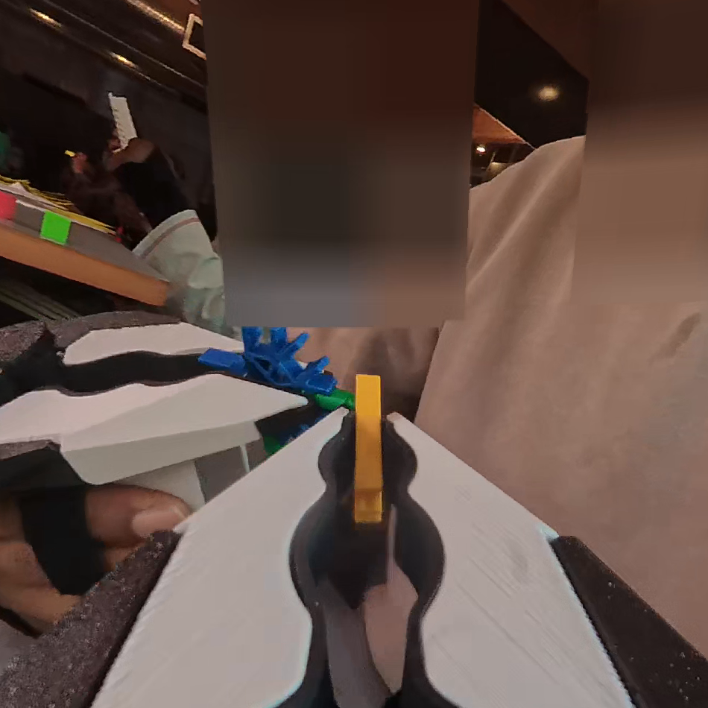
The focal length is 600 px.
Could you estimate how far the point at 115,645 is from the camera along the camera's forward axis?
71 millimetres

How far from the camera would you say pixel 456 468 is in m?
0.110

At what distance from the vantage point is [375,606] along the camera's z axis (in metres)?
0.344

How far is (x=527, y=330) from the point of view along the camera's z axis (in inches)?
13.43

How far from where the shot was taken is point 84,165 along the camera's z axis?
3.277m

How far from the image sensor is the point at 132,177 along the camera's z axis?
0.997 metres

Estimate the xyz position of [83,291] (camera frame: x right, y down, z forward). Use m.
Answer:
(-0.317, -0.058, 0.763)

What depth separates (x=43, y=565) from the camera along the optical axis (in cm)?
17.4

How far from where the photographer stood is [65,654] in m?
0.070

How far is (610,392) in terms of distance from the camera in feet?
0.940
